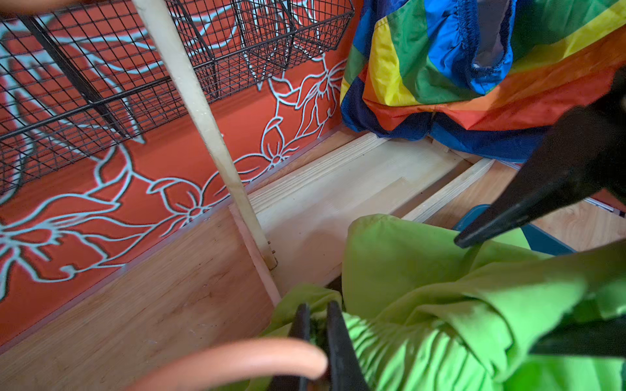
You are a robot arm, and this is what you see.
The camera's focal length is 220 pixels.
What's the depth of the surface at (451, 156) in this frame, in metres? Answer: approximately 0.561 metres
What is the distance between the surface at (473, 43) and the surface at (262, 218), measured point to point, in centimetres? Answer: approximately 47.3 centimetres
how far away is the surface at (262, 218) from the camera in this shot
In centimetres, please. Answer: approximately 47.2 centimetres
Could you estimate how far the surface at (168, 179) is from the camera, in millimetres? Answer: approximately 426 millimetres
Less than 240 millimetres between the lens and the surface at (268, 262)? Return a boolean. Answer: false
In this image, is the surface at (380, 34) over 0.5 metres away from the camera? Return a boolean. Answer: false
